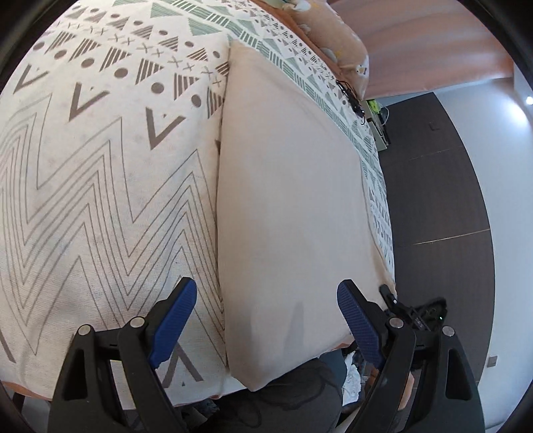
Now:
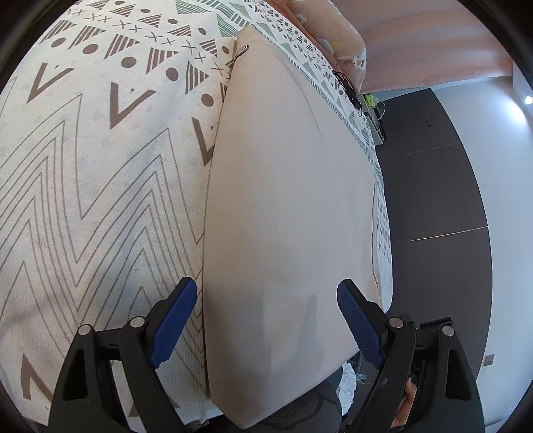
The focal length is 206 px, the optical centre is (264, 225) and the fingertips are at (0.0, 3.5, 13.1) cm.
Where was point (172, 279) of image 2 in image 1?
[203, 270]
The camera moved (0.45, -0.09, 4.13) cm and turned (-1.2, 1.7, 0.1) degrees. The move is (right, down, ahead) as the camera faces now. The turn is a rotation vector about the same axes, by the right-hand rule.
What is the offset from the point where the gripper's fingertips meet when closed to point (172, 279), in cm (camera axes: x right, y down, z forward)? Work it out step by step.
In image 1: (203, 270)
Lens distortion: too large to triangulate
Depth ≈ 12.2 cm
Right of the camera ≈ -6.1 cm
Down from the camera ≈ 3.5 cm
From the fingertips = (right, down, depth) - fingertips = (-6.1, 3.5, 12.2) - (0.0, 3.5, 13.1) = (-6.1, 0.0, -0.9) cm
Would the fingertips close on that exact spot? no
